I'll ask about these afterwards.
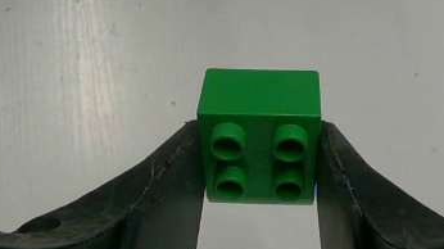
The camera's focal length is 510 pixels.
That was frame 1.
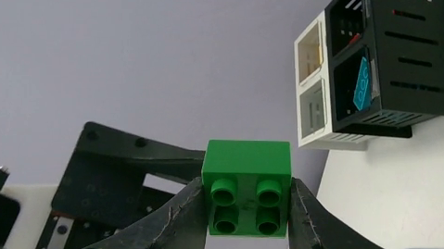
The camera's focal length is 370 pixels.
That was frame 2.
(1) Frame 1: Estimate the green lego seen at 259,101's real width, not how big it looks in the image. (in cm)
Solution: 3.1 centimetres
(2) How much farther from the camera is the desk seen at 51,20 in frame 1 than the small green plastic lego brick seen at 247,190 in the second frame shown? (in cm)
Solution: 25.2 centimetres
